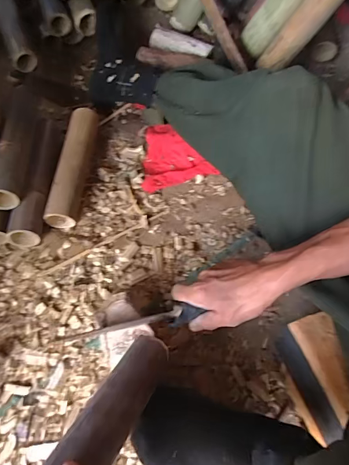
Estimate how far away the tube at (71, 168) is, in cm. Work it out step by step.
Edges: (88, 107), (58, 228)
Physical span ≈ 24.5 cm
Span in pixels = √((88 - 58)² + (228 - 107)²) = 125 px
Focal length ≈ 350 px
Distance = focal length · physical span / span in pixels = 350 · 24.5 / 125 = 68.6 cm
